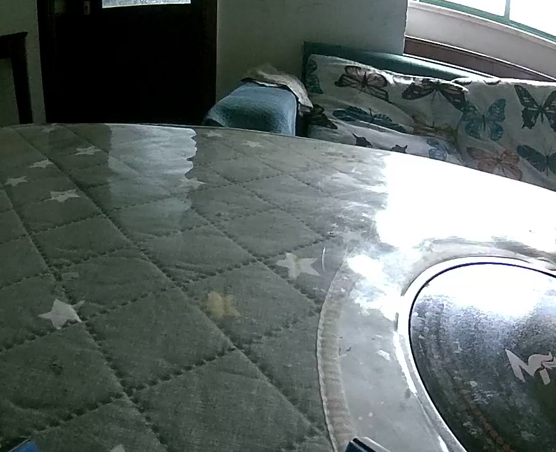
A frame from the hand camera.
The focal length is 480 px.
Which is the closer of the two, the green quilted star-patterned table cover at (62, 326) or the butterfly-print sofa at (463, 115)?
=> green quilted star-patterned table cover
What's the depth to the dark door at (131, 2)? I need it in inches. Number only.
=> 84.5
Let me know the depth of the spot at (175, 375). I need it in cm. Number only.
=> 17.6
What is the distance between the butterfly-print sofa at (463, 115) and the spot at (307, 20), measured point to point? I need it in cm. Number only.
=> 70.7
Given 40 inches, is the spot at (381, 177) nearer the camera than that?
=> yes
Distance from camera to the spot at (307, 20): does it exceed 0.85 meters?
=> yes
